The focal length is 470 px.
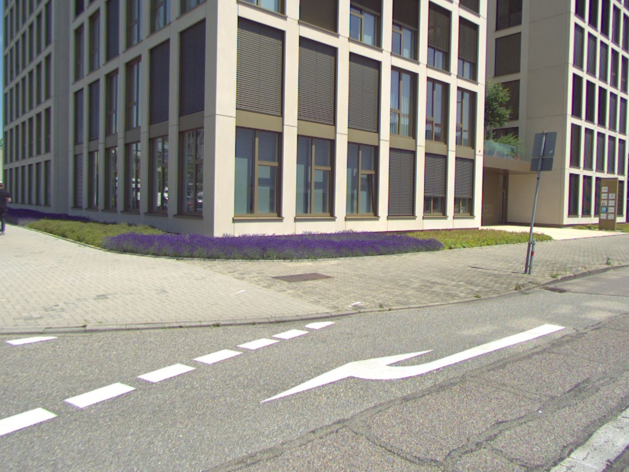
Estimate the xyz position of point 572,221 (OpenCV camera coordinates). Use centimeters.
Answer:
(1858, -100, 3533)

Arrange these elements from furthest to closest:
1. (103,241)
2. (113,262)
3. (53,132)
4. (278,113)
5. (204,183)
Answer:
(53,132) > (278,113) > (204,183) > (103,241) > (113,262)

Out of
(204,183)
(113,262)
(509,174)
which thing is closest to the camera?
(113,262)

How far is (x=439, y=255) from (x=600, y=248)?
8.77 meters

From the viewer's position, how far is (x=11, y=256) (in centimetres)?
1128

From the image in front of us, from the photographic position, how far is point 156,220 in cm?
1848

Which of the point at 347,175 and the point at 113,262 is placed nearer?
the point at 113,262

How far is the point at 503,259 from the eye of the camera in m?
14.5

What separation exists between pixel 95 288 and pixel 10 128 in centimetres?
4274

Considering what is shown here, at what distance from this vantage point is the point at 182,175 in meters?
17.4

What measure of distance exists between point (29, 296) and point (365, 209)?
1525 cm

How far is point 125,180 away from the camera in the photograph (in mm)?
21259

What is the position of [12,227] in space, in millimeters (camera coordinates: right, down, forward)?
(-13739, -385, 20926)

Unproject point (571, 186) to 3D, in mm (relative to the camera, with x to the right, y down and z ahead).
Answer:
(18452, -3438, 35022)

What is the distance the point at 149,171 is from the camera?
19.3 metres

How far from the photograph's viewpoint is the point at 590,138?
3741 cm

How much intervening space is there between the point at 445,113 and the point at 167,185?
14.6 meters

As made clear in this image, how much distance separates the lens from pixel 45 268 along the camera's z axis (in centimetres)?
984

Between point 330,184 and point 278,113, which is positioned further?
point 330,184

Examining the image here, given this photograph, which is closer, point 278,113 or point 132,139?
point 278,113

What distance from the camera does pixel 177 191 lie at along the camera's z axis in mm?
17303

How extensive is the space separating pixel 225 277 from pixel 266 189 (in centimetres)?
796

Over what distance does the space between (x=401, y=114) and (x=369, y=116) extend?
227 centimetres
